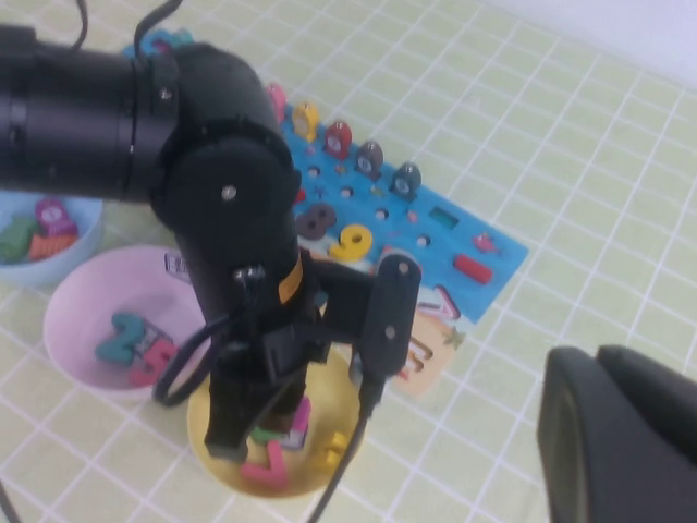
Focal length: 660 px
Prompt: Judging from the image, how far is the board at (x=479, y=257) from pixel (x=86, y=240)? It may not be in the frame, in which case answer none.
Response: Around 0.321 m

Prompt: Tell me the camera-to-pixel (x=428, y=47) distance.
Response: Around 0.717 m

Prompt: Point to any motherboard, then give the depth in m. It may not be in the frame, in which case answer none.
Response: none

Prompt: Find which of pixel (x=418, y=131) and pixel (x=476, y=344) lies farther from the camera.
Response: Pixel (x=418, y=131)

